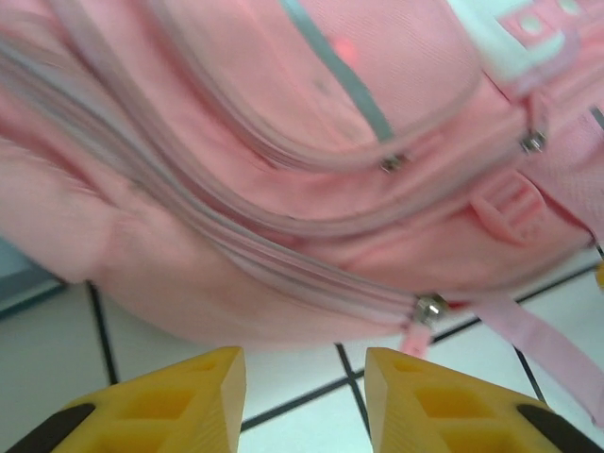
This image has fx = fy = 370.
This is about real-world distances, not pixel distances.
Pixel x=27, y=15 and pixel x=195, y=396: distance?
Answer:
roughly 14.2 centimetres
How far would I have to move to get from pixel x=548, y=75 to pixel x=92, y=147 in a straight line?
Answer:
roughly 23.2 centimetres
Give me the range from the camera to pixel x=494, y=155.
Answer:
roughly 19.2 centimetres
